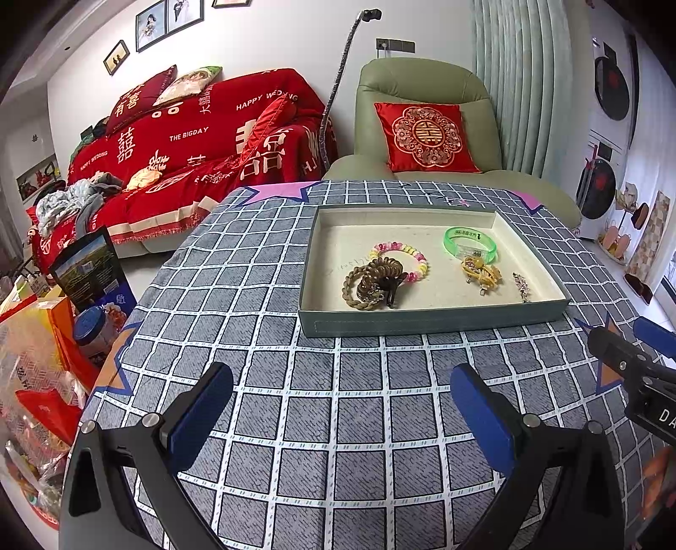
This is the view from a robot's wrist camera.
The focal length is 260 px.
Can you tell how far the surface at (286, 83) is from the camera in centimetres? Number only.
114.3
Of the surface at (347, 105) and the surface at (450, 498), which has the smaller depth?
surface at (450, 498)
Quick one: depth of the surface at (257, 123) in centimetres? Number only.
93.2
